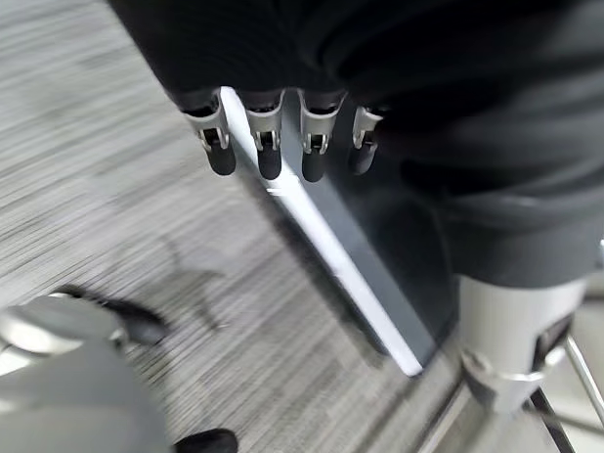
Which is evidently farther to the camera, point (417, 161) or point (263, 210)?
point (263, 210)

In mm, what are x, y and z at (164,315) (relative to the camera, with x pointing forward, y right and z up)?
(561, -250, -163)

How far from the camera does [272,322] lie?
0.63m

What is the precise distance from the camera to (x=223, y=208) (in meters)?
0.64

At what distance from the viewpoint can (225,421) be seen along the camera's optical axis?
565 millimetres

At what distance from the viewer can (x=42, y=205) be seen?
0.53m

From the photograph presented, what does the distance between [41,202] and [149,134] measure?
8.32 inches

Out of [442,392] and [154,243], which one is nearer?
[154,243]

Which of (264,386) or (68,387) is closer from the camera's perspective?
(68,387)

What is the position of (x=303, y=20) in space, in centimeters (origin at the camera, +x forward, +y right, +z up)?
(5.7, 0.0, 3.7)

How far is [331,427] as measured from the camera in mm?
636

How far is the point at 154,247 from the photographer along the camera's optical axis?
22.64 inches

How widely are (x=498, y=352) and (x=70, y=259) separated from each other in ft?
2.07

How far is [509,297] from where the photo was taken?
6.6 centimetres

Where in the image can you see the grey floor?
(91, 187)

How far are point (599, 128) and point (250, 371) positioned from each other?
64.7 centimetres

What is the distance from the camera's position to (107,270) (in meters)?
0.54

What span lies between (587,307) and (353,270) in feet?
1.79
